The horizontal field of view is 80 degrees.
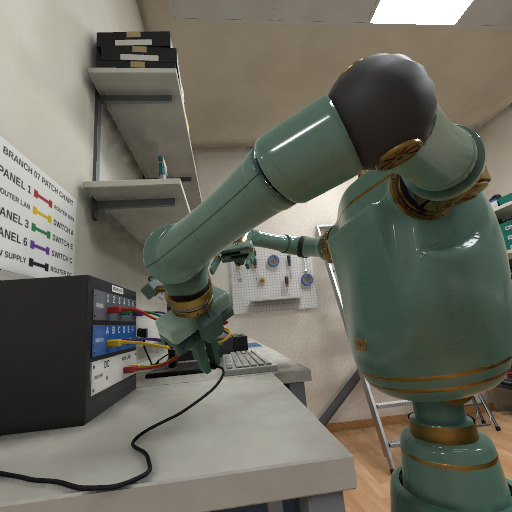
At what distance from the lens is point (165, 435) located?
39.3 cm

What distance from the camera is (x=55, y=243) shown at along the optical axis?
71.4 centimetres

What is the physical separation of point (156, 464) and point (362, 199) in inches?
23.75

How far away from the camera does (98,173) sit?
0.97 metres

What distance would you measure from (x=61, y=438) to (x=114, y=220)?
84.9 cm

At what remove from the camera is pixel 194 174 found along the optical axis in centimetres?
161.3

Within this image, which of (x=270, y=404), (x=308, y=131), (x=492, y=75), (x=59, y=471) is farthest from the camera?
(x=492, y=75)

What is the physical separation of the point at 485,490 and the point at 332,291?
2.43 metres

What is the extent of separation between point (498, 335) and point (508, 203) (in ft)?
8.94

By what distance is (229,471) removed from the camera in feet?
0.93

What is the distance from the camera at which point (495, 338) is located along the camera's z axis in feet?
1.74

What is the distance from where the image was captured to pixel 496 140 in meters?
3.06

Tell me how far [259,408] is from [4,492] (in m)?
0.31

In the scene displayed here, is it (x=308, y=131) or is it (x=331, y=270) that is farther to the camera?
(x=331, y=270)

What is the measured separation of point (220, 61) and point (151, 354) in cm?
198.2

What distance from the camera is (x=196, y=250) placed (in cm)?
36.4

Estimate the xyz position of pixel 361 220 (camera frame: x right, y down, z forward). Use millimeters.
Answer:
(224, -75, 648)

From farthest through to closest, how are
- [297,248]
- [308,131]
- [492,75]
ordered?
[492,75]
[297,248]
[308,131]

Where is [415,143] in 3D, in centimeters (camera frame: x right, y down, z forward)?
(12.7, -9.0, 24.3)

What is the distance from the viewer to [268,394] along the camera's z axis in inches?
22.24

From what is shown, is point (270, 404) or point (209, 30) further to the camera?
point (209, 30)

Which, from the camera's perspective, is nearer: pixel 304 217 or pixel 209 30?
pixel 209 30

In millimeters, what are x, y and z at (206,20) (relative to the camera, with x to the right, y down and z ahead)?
(-300, -1427, 1850)
